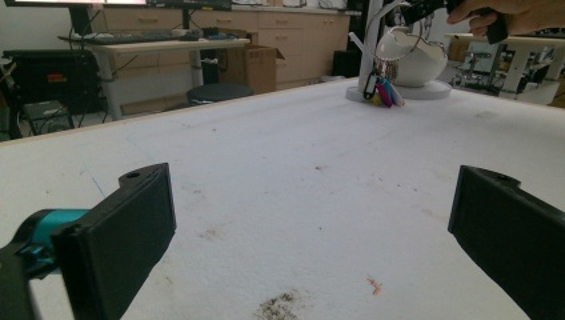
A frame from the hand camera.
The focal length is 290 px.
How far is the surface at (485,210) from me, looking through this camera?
About 7.9 centimetres.

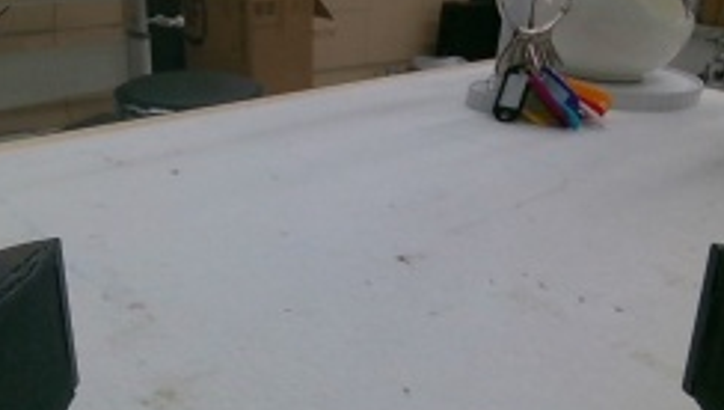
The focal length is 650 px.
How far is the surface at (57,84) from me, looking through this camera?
About 190.0 centimetres.

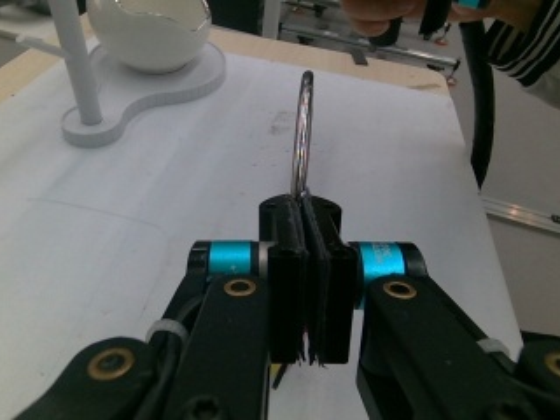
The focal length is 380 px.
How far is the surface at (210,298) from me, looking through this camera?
About 6.7 centimetres.

